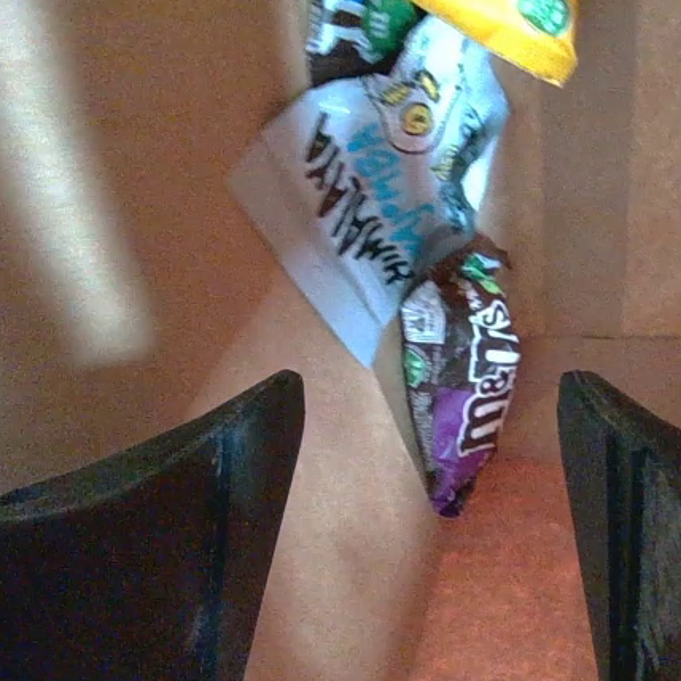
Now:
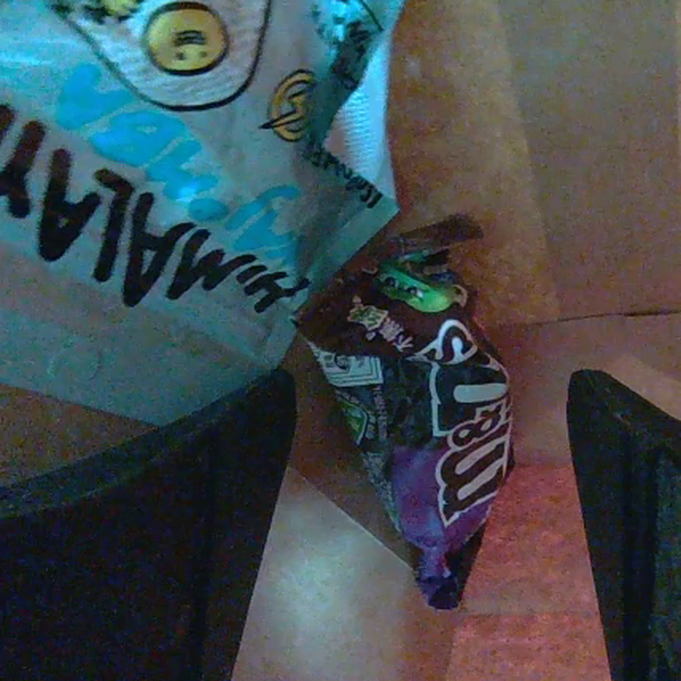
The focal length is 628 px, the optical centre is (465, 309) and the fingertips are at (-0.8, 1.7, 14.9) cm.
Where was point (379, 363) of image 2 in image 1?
[443, 328]
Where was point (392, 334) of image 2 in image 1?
[471, 296]
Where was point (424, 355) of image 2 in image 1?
[481, 316]
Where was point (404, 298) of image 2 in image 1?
[477, 280]
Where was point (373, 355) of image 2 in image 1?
[443, 320]
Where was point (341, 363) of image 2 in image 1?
[418, 326]
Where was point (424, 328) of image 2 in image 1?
[485, 299]
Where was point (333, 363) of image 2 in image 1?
[413, 326]
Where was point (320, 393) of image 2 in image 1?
[400, 346]
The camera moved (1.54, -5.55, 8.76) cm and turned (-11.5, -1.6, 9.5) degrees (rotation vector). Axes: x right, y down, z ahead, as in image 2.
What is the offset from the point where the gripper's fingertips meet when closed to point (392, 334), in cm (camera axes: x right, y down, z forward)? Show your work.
In image 1: (471, 296)
Lens distortion: small
With the camera's turn undone = (471, 296) rotated by (11.5, 1.6, -9.5) degrees = (476, 166)
Shift in y = 166 - 334 = -168 px
Pixels from centre = 166 - 309 = -143 px
Depth = (focal length × move down - pixels from centre × move ahead) / shift = (628 × (-5.55) - (-143) × 8.76) / (-168) = (-3485.4 - (-1252.68)) / (-168) = -2232.72 / (-168) = 13.3 cm
Right of the camera = (x - centre x) × depth / focal length = (392 - 465) × 13.3 / 628 = -1.5 cm
Down from the camera = (y - centre y) × depth / focal length = (334 - 309) × 13.3 / 628 = 0.5 cm
Offset = (right, down, depth) - fingertips = (-1.5, 0.5, 13.3) - (-0.8, 1.7, 14.9) = (-0.7, -1.2, -1.6) cm
Between the fingers? no
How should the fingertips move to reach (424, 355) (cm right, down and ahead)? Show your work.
In image 1: (481, 316)
Lens distortion: small
With the camera's turn undone = (481, 316) rotated by (11.5, 1.6, -9.5) degrees = (489, 185)
Shift in y = 185 - 355 = -170 px
Pixels from centre = 185 - 309 = -124 px
Depth = (focal length × move down - pixels from centre × move ahead) / shift = (628 × (-5.55) - (-124) × 8.76) / (-170) = (-3485.4 - (-1086.24)) / (-170) = -2399.16 / (-170) = 14.1 cm
Right of the camera = (x - centre x) × depth / focal length = (424 - 465) × 14.1 / 628 = -0.9 cm
Down from the camera = (y - centre y) × depth / focal length = (355 - 309) × 14.1 / 628 = 1.0 cm
Offset = (right, down, depth) - fingertips = (-0.9, 1.0, 14.1) - (-0.8, 1.7, 14.9) = (-0.1, -0.7, -0.8) cm
Between the fingers? maybe
